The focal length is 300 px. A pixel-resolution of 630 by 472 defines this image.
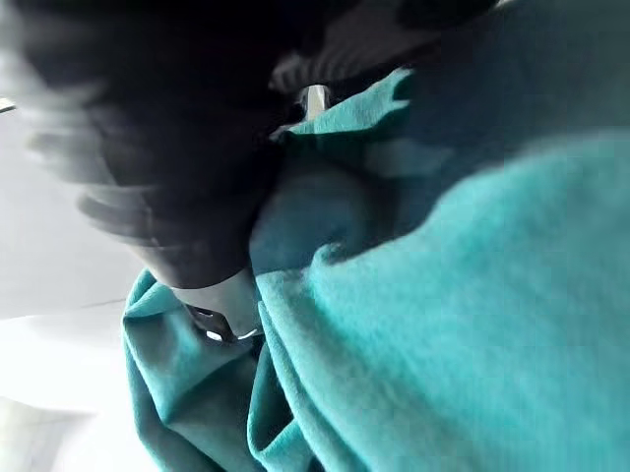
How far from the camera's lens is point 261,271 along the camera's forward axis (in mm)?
70

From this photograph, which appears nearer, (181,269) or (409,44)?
(409,44)

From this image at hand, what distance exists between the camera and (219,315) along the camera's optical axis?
0.272 ft

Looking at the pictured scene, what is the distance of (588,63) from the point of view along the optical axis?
0.051 m

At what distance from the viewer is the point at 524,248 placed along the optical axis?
52 mm

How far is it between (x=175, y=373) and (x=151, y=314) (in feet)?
0.070

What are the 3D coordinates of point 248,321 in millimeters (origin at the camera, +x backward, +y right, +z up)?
(-89, -17, -22)

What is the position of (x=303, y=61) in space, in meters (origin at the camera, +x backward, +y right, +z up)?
(-0.048, 0.000, 0.030)

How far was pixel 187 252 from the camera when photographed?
0.069 meters

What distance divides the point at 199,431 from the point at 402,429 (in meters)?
0.074

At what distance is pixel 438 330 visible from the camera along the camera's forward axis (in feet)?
0.183

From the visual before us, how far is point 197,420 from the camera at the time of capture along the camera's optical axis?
98mm

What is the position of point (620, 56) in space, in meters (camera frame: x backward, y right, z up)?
(-0.047, 0.052, 0.032)

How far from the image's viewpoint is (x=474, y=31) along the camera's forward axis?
0.062 meters

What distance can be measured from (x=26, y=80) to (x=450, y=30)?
0.078 m

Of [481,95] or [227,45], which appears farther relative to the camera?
[481,95]

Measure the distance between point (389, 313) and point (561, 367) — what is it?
0.027m

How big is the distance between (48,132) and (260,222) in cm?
3.9

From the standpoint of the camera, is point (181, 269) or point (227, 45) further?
point (181, 269)

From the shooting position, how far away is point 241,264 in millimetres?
77

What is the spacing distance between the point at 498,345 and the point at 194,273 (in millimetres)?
65
